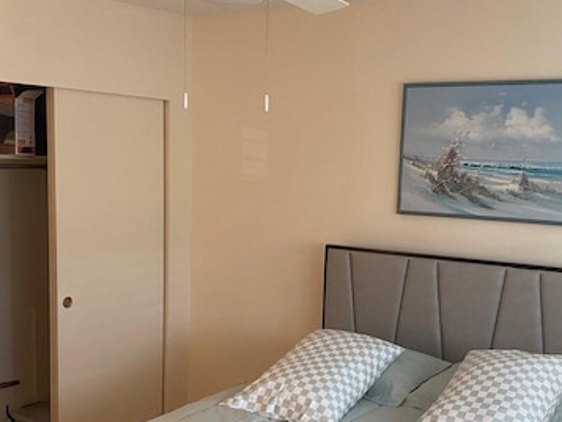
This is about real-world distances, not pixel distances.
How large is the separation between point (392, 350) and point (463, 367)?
0.37 meters

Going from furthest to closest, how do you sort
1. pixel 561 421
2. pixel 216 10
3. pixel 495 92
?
pixel 216 10 > pixel 495 92 > pixel 561 421

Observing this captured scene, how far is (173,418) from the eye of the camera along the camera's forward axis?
293cm

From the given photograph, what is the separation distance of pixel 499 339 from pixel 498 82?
1084 millimetres

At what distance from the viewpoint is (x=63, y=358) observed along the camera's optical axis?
12.6 ft

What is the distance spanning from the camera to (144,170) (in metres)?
4.17

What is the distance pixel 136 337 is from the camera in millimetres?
4185

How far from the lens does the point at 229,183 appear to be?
4.24 m

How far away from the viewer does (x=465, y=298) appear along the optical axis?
3.38 m

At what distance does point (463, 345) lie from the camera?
338 centimetres

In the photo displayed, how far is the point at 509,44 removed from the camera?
3.37 metres

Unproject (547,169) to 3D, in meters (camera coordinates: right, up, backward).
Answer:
(1.10, 0.17, -3.28)

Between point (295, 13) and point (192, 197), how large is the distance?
3.72 ft

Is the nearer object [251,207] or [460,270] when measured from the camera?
[460,270]

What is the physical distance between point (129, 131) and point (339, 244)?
121cm

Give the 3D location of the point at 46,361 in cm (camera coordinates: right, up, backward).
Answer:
(-136, -87, -461)

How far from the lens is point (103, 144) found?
3961mm

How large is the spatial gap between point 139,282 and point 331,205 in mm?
1110

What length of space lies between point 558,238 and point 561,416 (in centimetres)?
84

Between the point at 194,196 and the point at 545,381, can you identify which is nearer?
the point at 545,381

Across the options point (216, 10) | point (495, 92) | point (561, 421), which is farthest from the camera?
point (216, 10)

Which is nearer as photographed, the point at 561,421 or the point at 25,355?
the point at 561,421

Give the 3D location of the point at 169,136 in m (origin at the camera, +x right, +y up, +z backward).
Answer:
(-0.59, 0.39, -4.27)
